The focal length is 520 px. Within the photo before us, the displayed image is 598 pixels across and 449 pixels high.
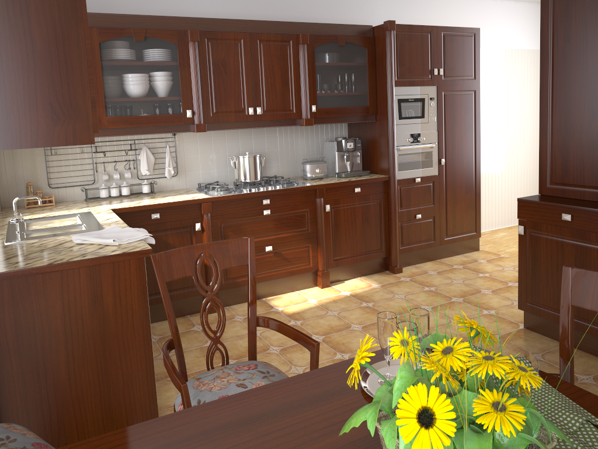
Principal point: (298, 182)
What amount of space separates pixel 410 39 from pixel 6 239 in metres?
3.25

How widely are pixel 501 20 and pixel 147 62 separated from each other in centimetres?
389

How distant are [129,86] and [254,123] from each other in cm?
92

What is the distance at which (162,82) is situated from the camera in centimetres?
345

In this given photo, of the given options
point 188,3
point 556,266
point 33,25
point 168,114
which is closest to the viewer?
point 33,25

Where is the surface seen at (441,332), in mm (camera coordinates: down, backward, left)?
(896, -3093, -855)

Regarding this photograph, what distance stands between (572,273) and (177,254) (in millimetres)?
1082

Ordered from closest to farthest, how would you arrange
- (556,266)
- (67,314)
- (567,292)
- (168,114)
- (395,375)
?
1. (395,375)
2. (567,292)
3. (67,314)
4. (556,266)
5. (168,114)

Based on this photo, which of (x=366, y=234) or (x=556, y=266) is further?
(x=366, y=234)

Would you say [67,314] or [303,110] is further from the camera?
[303,110]

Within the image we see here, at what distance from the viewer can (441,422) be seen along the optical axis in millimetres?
661

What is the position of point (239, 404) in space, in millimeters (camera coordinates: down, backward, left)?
(444, -1039, 120)

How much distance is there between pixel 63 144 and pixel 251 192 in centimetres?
179

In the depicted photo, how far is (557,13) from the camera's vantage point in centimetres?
283

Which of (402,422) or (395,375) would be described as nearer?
(402,422)

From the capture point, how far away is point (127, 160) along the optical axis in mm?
3797

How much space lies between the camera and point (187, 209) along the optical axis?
3.48 meters

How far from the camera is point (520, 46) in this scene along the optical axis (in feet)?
18.5

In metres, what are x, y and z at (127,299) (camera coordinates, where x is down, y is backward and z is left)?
(0.48, -2.12, 0.70)

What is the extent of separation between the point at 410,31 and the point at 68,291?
3312mm

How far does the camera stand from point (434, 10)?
5.05 metres

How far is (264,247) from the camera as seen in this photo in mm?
3777

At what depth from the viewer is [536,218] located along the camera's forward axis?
2886 mm
